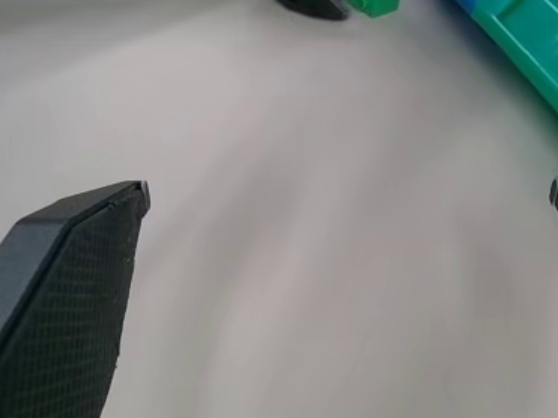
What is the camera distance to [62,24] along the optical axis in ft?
0.94

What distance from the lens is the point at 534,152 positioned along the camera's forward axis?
0.23m

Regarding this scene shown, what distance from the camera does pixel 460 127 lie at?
0.24 m

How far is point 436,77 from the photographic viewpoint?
0.860 ft

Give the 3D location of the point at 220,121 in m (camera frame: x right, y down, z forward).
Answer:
(-0.024, -0.036, 0.242)

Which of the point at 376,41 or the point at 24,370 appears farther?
the point at 376,41

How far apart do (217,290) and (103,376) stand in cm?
10.3

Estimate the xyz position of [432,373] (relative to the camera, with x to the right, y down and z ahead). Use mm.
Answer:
(43, 46, 166)

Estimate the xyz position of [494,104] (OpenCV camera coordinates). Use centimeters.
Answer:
(9.3, -4.5, 24.7)

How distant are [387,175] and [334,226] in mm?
33

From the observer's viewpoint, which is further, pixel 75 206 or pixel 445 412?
pixel 445 412

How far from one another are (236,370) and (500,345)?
0.08m

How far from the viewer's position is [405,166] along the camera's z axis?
224mm

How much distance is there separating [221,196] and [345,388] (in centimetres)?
8.3

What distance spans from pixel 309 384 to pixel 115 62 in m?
0.17

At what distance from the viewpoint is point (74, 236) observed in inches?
2.99

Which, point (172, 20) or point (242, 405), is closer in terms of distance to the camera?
point (242, 405)

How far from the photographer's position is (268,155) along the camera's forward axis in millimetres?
229

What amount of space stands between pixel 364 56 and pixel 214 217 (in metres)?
0.12

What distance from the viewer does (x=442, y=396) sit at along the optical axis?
162 mm

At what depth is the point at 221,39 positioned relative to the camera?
282mm

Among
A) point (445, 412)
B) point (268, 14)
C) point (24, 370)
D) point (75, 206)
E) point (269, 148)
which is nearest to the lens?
point (24, 370)

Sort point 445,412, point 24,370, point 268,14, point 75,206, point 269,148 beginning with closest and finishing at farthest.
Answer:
point 24,370
point 75,206
point 445,412
point 269,148
point 268,14
